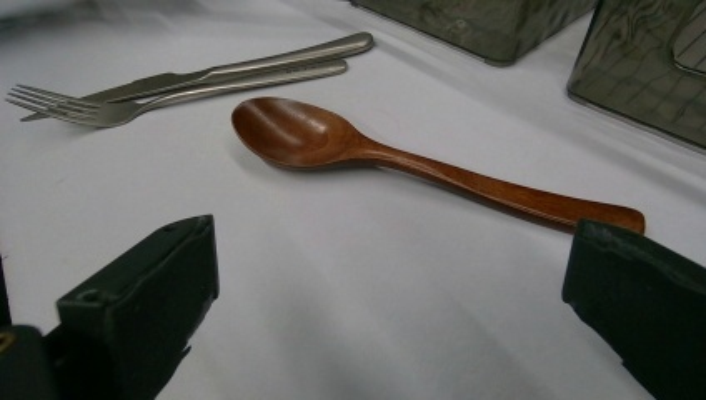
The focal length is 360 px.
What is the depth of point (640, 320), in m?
0.071
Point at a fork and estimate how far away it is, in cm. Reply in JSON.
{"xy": [99, 114], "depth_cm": 22.0}
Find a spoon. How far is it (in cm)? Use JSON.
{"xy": [302, 137], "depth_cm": 17.1}
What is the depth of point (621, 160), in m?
0.153
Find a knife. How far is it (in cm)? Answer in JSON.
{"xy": [357, 44], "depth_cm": 23.1}
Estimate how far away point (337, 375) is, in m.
0.115
